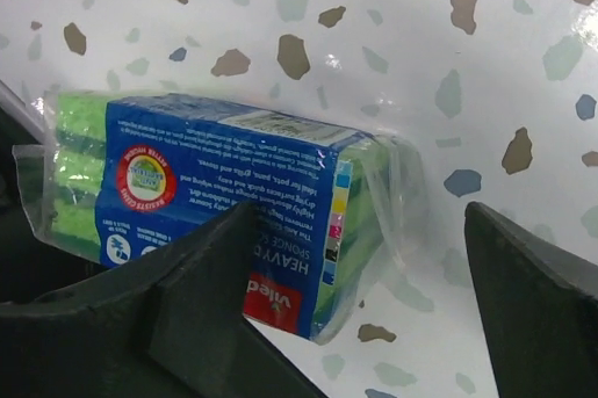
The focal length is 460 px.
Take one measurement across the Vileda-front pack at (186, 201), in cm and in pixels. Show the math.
Real span ~ 14.9 cm
Edges: (45, 171), (399, 248)
Apparent span = sqrt((399 - 45)**2 + (248 - 171)**2) = 362 px
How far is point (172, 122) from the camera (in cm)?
15.4
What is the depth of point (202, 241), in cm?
10.6
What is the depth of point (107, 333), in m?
0.064
